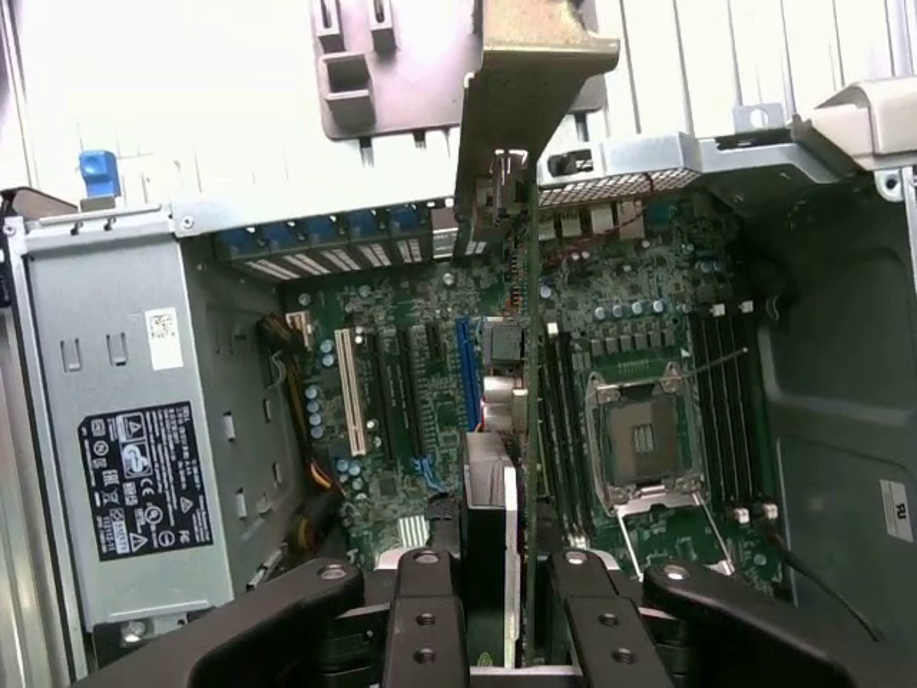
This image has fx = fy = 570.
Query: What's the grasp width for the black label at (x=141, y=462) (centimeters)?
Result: 5 cm, roughly.
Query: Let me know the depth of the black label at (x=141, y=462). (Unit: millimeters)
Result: Somewhere near 244 mm.
